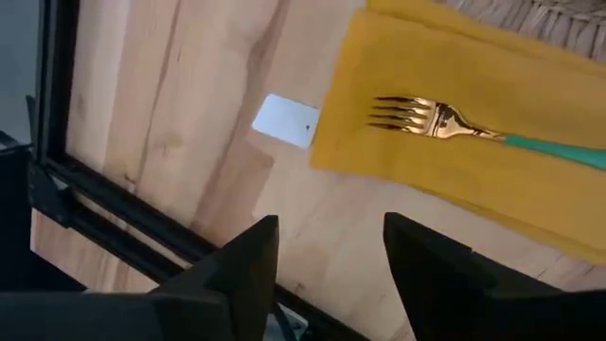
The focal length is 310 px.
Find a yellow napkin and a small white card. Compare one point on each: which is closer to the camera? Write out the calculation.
Yellow napkin: at (525, 89), depth ≈ 18.9 cm
Small white card: at (287, 118), depth ≈ 25.8 cm
Depths: 18.9 < 25.8
Closer to the camera: yellow napkin
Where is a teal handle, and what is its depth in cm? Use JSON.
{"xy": [590, 156], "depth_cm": 19.5}
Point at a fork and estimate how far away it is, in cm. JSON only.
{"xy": [415, 115], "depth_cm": 21.5}
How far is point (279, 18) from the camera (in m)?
0.232
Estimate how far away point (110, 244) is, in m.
0.350
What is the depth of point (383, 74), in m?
0.205
